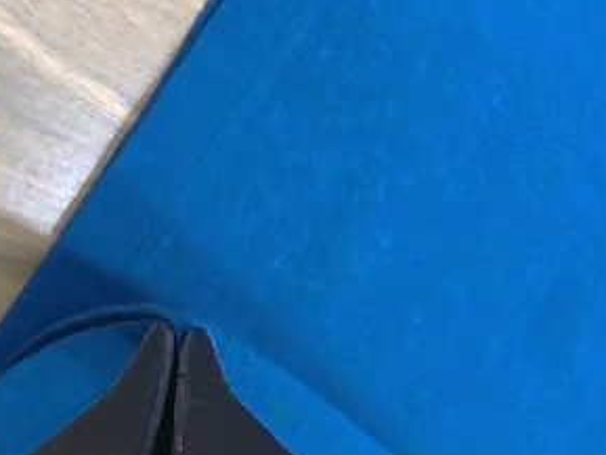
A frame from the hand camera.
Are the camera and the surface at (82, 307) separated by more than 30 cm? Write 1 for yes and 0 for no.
0
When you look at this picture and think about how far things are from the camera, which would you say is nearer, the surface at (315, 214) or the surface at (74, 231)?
The surface at (74, 231), I think.
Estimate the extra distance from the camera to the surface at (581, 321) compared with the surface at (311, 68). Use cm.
Roughly 7.7 cm farther from the camera.
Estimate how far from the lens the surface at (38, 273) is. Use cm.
Maybe 19.2 cm.
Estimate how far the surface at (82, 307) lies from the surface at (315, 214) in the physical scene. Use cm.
Close to 7.0 cm.
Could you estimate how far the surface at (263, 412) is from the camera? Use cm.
23.5 cm or so.
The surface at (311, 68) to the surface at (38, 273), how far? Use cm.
I get 9.1 cm.
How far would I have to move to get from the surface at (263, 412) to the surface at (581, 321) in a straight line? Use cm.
~12.9 cm
